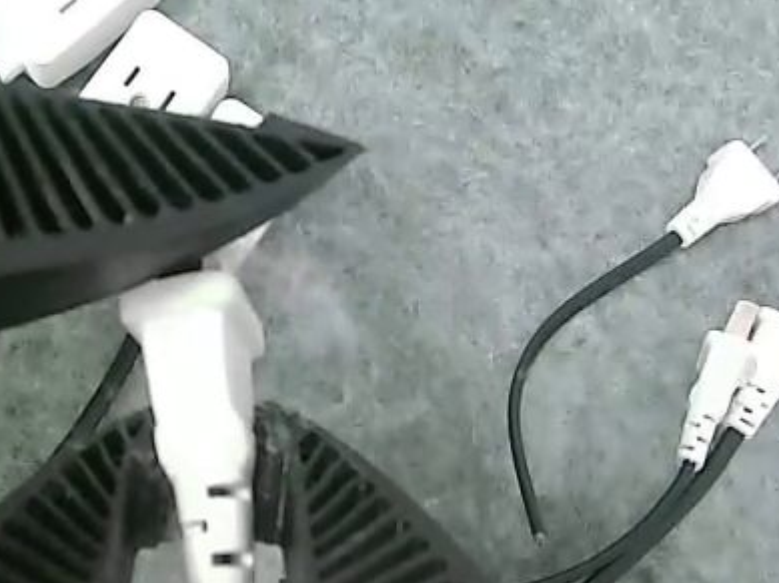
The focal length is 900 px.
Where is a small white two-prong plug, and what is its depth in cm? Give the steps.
Pixel: (735, 187)
Edge pixels: (707, 162), (736, 221)
Span in the image = √((736 − 707)² + (221 − 162)²) = 66 px
Actual span ≈ 2.1 cm
Depth = focal length × actual span ÷ span in the image = 900 × 2.1 ÷ 66 = 28.6 cm
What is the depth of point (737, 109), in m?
0.30
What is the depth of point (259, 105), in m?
0.27
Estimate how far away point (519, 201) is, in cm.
27.6
